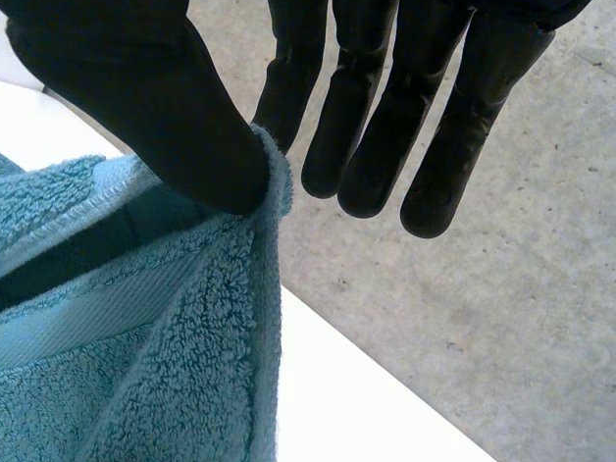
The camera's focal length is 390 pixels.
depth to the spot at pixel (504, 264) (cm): 60.1
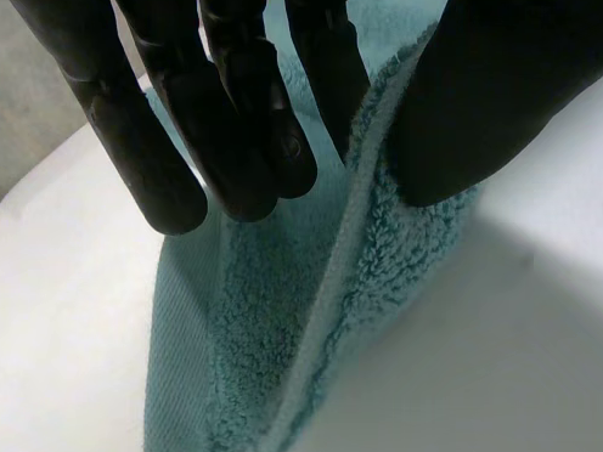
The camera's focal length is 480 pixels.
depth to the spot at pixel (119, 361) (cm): 23.8
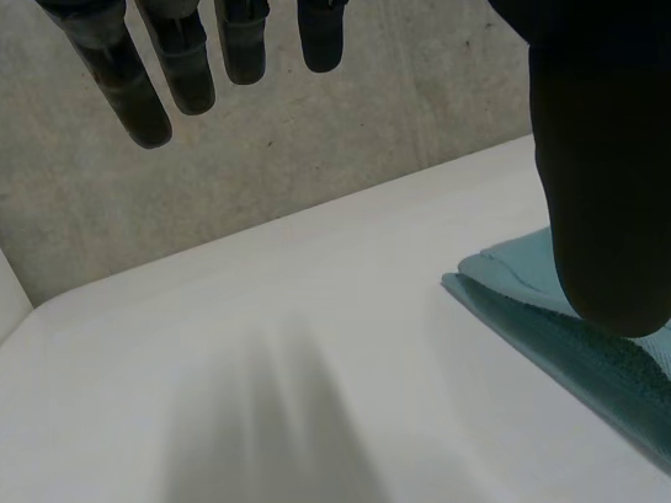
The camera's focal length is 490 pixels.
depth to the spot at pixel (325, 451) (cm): 24.5
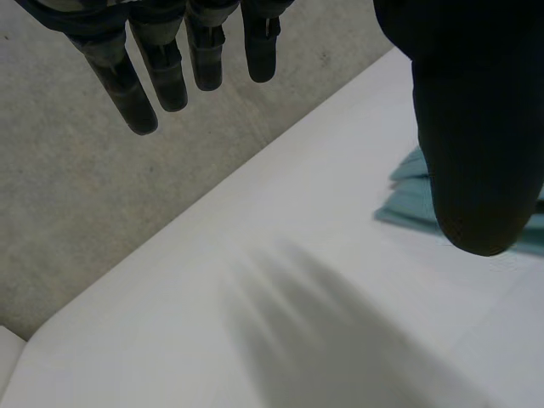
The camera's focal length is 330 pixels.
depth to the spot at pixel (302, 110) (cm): 70.5
